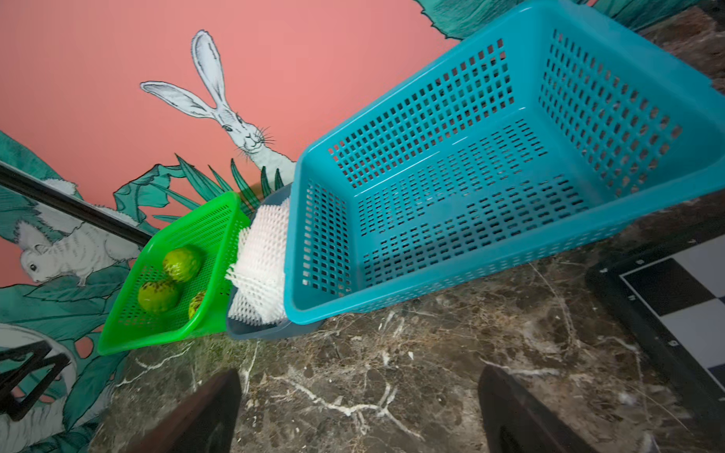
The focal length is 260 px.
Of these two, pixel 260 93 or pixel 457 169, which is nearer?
pixel 457 169

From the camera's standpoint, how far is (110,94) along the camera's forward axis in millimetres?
444

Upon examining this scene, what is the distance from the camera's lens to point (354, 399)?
29.6 cm

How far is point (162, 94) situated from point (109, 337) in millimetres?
459

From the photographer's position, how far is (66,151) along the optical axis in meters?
0.532

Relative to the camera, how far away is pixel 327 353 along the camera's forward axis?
34.3 centimetres

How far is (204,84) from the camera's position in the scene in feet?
1.416

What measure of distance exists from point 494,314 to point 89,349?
88.5cm

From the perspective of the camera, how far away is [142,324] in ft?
1.845

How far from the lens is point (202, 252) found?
61.5 cm

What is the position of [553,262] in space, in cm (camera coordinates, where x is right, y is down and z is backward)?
(18.7, 3.3, -26.3)

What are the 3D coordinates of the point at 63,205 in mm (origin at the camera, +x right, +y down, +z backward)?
(-734, -49, -622)

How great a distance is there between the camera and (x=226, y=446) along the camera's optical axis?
0.271 feet

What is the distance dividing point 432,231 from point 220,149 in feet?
1.471

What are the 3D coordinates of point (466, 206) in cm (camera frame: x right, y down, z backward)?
(13.1, -2.2, -33.7)

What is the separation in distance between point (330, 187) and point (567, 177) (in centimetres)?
30.2

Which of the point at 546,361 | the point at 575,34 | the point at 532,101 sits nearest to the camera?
the point at 546,361

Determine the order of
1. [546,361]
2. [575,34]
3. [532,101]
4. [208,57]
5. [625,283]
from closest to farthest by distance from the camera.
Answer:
1. [625,283]
2. [546,361]
3. [575,34]
4. [532,101]
5. [208,57]

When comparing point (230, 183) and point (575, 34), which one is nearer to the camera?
point (575, 34)

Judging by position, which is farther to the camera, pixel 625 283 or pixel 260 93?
pixel 260 93

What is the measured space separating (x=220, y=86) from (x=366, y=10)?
0.848 ft

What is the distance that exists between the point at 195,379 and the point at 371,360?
0.356 m

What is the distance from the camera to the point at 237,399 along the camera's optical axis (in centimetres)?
9.2
